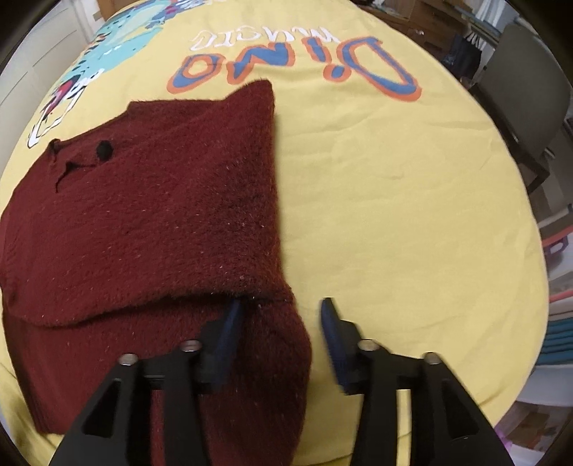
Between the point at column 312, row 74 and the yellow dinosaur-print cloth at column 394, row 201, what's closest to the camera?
The yellow dinosaur-print cloth at column 394, row 201 is the nearer one.
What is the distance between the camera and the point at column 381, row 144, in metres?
Looks like 0.179 m.
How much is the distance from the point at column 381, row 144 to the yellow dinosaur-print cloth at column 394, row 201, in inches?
I get 2.4 in.
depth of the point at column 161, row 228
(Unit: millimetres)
It's about 131 mm away.
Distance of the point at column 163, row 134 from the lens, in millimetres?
I'd estimate 157 mm.
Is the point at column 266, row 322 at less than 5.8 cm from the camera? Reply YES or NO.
NO
